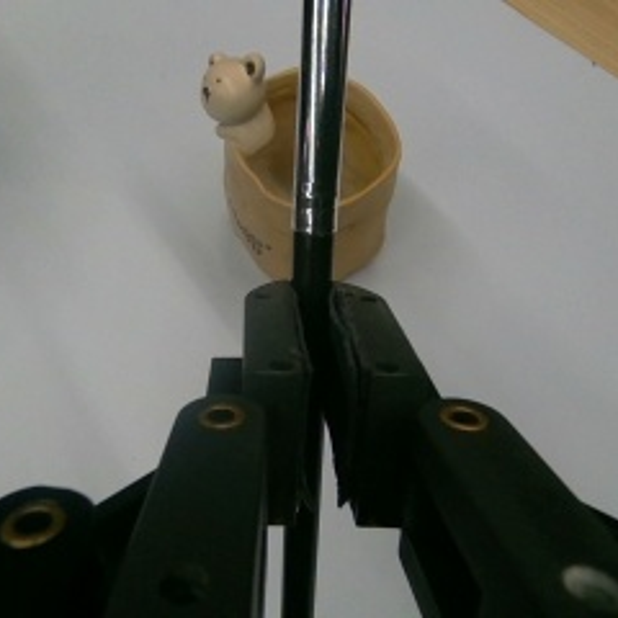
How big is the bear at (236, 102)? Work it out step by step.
Physical size ≈ 3.7 cm
Edges: (229, 57), (244, 154)
Apparent size = √((244 - 229)² + (154 - 57)²) = 98 px
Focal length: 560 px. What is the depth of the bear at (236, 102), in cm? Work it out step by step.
Depth = focal length × physical size / apparent size = 560 × 3.7 / 98 = 21.1 cm
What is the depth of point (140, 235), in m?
0.308
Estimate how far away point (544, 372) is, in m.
0.259
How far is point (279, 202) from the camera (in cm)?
21.5
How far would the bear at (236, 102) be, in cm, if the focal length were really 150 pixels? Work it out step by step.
Depth = focal length × physical size / apparent size = 150 × 3.7 / 98 = 5.7 cm
